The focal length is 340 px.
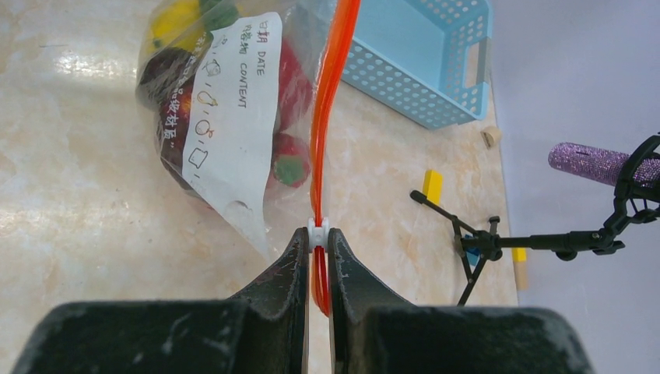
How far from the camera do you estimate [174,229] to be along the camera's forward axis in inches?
12.41

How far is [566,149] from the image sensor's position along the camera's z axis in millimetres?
429

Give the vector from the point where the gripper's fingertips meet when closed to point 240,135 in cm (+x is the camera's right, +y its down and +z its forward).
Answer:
(-4.5, -5.0, 3.5)

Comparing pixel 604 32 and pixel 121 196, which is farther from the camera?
pixel 604 32

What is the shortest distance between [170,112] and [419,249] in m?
0.382

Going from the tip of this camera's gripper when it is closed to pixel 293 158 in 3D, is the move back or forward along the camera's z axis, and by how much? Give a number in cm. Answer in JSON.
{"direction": "forward", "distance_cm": 4.2}

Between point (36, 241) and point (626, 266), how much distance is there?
0.708 meters

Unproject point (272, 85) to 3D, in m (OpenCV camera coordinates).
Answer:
(-0.031, -0.056, 0.180)

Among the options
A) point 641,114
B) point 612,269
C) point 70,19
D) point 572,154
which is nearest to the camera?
point 70,19

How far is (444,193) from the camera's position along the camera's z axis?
1.713 ft

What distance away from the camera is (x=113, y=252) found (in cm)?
28.7

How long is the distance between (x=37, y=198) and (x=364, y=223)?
1.069 feet

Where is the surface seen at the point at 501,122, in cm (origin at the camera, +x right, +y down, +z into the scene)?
(33.3, -12.9, 64.9)

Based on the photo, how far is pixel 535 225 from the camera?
599 mm

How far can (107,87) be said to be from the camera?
30.2 cm

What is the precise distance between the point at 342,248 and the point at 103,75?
0.305 meters

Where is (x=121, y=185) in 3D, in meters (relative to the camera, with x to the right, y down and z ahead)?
(-0.186, -0.004, 0.297)

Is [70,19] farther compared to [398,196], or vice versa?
[398,196]

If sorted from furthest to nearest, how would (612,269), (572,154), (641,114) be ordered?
(612,269), (641,114), (572,154)

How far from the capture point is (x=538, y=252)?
1.952ft

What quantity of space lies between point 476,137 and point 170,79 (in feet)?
1.713

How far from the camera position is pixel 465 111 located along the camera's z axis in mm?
437

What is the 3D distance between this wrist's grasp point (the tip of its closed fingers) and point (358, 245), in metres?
0.281

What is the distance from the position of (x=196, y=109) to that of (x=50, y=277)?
0.200 metres

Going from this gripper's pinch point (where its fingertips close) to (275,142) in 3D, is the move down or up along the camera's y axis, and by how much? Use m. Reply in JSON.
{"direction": "up", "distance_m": 0.046}

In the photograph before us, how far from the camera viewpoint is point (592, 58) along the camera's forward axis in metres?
0.522

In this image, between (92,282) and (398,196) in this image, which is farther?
(398,196)
